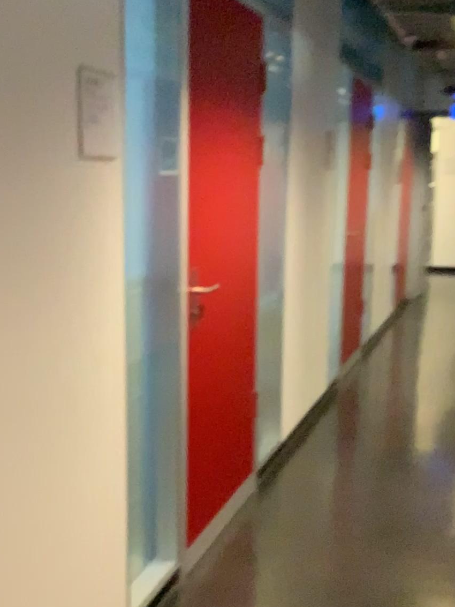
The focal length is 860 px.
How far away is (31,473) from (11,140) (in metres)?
0.75

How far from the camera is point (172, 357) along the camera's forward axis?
3069mm

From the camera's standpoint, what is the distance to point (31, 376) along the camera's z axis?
76.3 inches

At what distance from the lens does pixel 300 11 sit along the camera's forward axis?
3.81m

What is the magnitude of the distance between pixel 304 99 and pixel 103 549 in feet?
7.45

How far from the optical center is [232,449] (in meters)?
3.31

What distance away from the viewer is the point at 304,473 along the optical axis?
14.4ft

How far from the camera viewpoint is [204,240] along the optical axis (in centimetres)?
309

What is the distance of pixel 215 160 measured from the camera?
312 centimetres

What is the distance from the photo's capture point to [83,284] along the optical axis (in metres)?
2.20

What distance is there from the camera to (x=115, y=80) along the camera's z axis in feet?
7.67

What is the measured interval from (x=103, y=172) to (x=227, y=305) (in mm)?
1023

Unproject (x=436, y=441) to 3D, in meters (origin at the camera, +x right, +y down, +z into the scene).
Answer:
(1.16, 0.77, 4.85)

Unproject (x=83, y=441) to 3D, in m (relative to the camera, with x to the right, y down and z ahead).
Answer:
(-0.38, 0.37, 2.27)

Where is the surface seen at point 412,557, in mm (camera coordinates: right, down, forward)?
(711, 978, 3332)

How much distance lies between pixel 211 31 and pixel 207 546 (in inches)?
76.6
